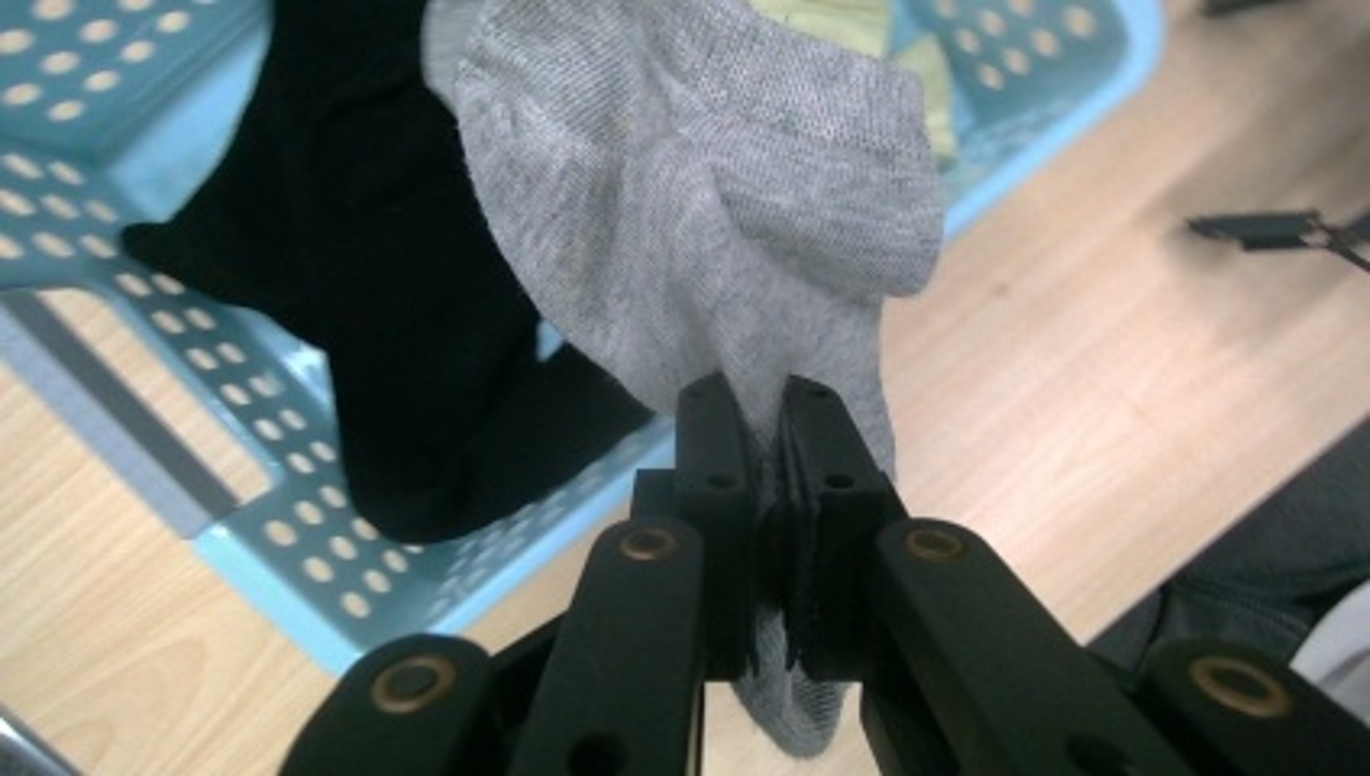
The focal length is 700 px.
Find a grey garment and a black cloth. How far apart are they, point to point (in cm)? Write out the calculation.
Grey garment: at (1261, 583), depth ≈ 41.6 cm
Black cloth: at (331, 234), depth ≈ 24.3 cm
Gap in the image plane ≈ 49.7 cm
Depth gap = 41.6 − 24.3 = 17.3 cm
Straight-line distance = √(gap in the image plane² + depth gap²) = √(49.7² + 17.3²) = 52.6 cm
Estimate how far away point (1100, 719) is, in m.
0.050
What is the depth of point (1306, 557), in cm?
40.3
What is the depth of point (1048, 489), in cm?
29.9
